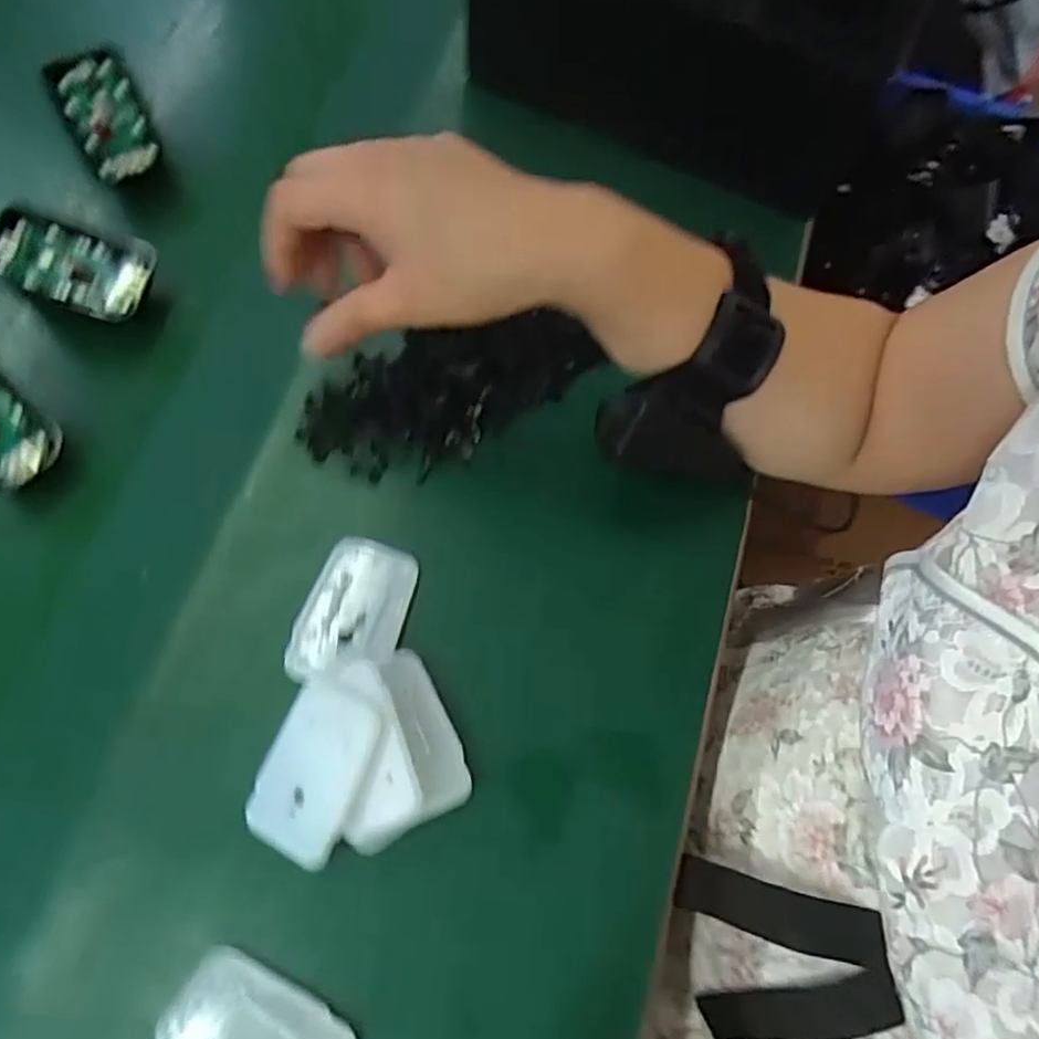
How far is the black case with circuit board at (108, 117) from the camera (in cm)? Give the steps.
Edge pixels: (75, 54), (139, 179)
Actual size ≈ 7.7 cm
Size in the image = √((139 − 75)² + (179 − 54)²) = 140 px
Focal length ≈ 710 px
Depth = focal length × actual size / size in the image = 710 × 7.7 / 140 = 39.0 cm
